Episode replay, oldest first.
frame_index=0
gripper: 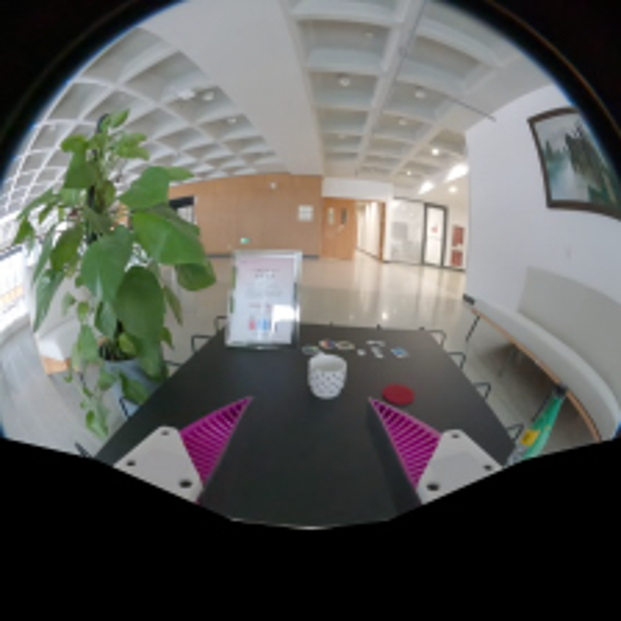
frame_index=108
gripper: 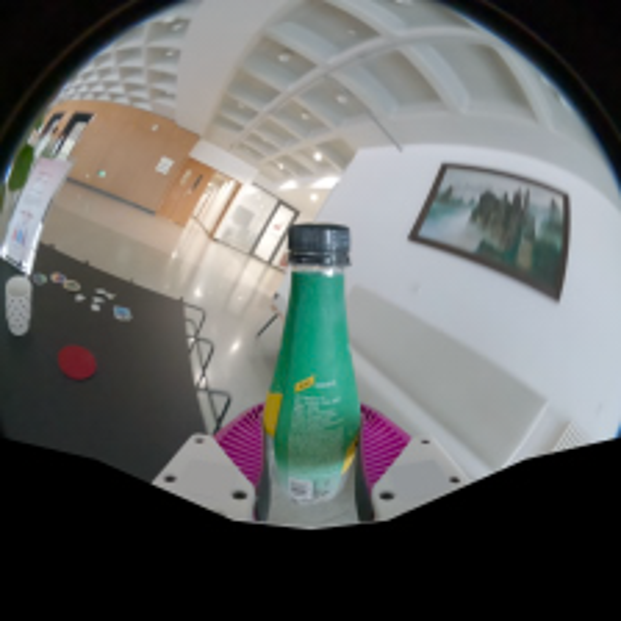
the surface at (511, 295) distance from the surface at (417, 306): 0.9 metres
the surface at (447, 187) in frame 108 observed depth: 2.0 metres
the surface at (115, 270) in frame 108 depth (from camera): 1.6 metres
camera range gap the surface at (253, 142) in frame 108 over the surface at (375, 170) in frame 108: 2.2 metres
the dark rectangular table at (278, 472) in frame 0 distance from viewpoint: 0.3 metres
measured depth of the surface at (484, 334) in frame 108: 1.5 metres
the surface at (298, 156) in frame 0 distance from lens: 5.2 metres
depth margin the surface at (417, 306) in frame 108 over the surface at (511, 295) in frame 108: 0.6 metres
